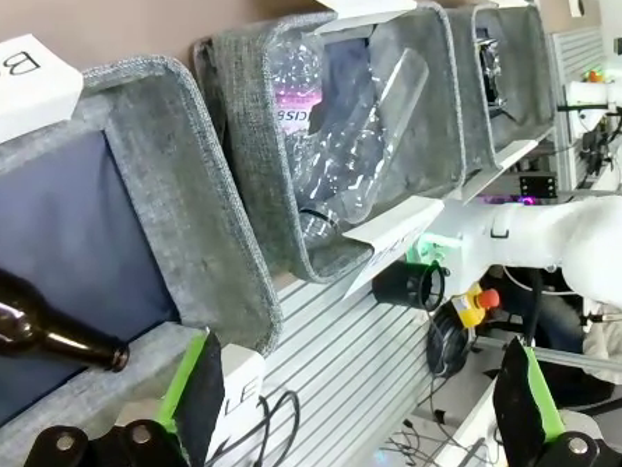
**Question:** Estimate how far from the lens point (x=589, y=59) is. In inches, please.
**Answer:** About 66.9 in.

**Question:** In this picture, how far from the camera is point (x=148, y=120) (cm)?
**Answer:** About 35.5 cm.

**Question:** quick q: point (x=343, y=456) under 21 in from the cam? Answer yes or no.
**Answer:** No.

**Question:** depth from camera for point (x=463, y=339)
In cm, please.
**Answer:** About 97.3 cm.

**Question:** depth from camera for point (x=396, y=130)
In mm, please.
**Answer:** About 592 mm.

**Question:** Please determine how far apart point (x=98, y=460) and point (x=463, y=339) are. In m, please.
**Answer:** About 0.958 m.

